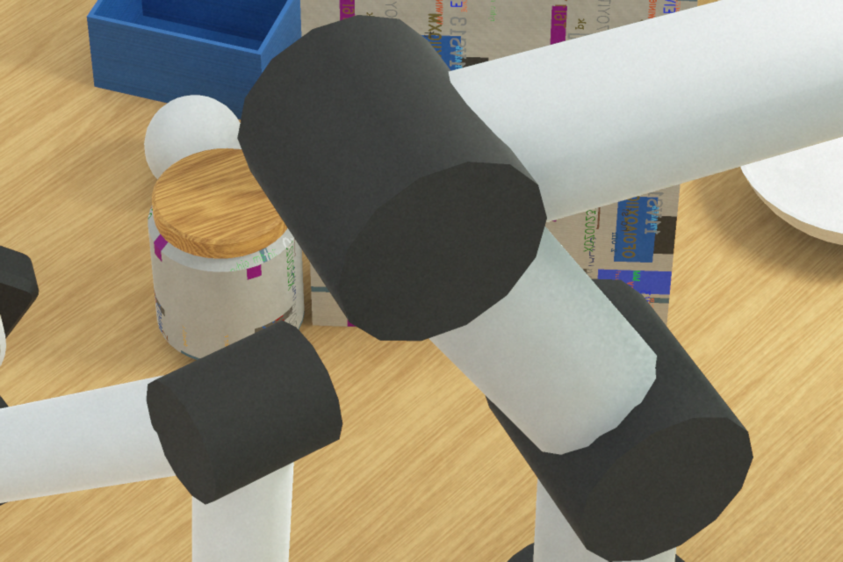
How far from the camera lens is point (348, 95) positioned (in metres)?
1.07

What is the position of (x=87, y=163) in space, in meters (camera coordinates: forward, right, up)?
(1.690, -0.212, 0.074)

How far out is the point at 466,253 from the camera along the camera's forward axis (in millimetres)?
1078

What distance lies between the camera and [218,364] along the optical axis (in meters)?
1.03

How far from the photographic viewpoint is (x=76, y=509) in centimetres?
148.6

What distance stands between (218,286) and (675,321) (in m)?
0.28

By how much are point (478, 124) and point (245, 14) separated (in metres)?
0.71

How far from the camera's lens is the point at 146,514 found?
1.48 meters

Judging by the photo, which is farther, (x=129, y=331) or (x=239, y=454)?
(x=129, y=331)

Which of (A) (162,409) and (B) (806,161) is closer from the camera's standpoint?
(A) (162,409)

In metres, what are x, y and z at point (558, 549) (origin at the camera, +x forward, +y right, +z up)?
(1.316, 0.067, -0.132)

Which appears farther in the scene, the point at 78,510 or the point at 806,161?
the point at 806,161

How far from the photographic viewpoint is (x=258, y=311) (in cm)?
153.3

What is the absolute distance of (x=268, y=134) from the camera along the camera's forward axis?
3.588 ft

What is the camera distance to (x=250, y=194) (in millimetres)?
1520

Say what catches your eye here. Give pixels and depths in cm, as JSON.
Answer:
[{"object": "bin", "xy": [185, 57], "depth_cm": 169.8}]

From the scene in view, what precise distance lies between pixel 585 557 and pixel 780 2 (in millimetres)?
308

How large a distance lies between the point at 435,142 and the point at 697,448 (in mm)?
262
